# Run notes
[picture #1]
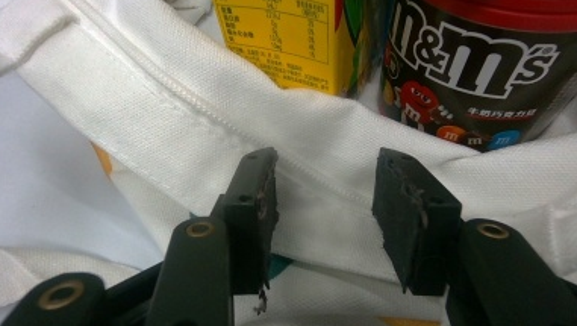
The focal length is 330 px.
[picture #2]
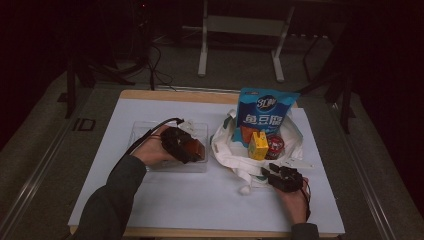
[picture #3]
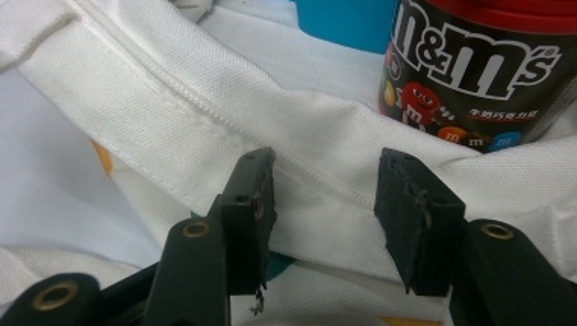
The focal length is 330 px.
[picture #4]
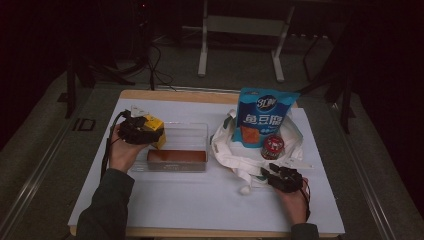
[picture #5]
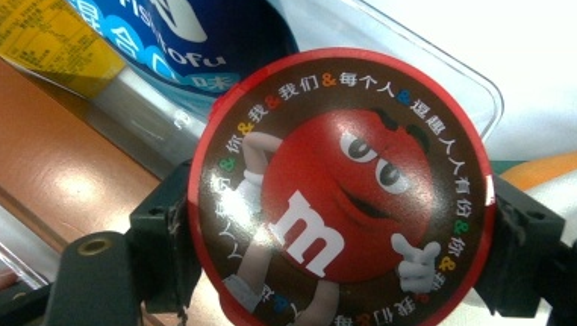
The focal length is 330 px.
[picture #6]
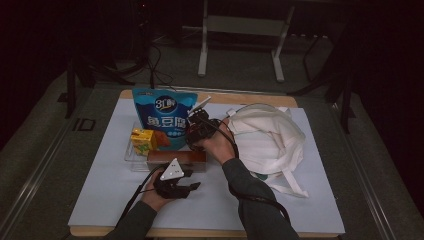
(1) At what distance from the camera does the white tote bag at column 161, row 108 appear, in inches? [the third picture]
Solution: Approximately 4.2 in
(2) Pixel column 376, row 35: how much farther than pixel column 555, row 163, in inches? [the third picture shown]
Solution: Approximately 2.5 in
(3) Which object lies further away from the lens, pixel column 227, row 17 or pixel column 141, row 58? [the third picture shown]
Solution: Pixel column 227, row 17
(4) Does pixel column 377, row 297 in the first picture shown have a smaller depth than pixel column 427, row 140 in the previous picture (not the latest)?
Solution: No
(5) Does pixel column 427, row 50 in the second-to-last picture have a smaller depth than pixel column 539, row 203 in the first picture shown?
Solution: No
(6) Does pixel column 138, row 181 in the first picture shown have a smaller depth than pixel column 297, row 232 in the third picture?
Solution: No
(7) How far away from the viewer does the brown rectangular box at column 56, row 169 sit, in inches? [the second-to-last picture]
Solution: Approximately 5.4 in
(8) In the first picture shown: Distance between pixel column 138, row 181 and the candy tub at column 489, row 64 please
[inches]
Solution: Approximately 4.7 in
